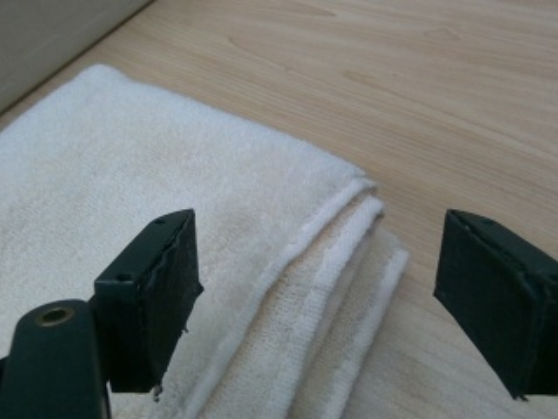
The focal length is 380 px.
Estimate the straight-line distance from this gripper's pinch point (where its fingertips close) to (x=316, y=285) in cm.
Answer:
1.4

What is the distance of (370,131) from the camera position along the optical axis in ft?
0.65

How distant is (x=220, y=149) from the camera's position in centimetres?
13.4

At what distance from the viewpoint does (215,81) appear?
0.24 metres

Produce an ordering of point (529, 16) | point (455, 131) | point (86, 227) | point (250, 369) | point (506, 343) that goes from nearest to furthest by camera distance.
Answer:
point (506, 343) → point (250, 369) → point (86, 227) → point (455, 131) → point (529, 16)

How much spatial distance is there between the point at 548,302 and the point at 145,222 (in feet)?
0.37

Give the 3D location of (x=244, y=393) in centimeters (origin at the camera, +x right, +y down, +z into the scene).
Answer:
(-0.9, 5.0, 10.2)

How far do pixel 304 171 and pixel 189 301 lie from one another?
0.06 meters

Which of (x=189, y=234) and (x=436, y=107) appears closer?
(x=189, y=234)

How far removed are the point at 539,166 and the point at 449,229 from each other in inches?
4.59

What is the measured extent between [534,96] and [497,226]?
153 millimetres

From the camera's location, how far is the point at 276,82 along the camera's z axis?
228 millimetres

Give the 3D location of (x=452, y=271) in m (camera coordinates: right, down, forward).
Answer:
(0.041, 0.015, 0.089)

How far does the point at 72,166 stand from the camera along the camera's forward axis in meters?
0.14

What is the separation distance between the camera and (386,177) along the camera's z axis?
0.18m

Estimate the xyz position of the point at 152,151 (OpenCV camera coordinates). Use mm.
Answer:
(-46, -21, 139)

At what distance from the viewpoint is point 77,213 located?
0.13 metres

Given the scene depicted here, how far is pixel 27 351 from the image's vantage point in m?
0.06

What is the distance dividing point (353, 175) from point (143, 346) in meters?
0.08

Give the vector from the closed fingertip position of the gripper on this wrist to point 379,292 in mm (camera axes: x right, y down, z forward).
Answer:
(24, 20, 17)

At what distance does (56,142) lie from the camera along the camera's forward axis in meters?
0.14

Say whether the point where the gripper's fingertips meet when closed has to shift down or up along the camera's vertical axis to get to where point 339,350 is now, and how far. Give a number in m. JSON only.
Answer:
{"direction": "down", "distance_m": 0.036}

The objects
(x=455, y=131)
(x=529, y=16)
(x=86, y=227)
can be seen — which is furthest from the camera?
(x=529, y=16)

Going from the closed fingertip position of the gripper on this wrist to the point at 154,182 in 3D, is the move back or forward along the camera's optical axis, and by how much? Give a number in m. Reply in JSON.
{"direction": "forward", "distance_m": 0.023}

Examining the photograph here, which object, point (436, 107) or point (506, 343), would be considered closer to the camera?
point (506, 343)

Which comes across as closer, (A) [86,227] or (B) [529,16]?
(A) [86,227]

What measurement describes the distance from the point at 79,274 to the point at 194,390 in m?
0.05
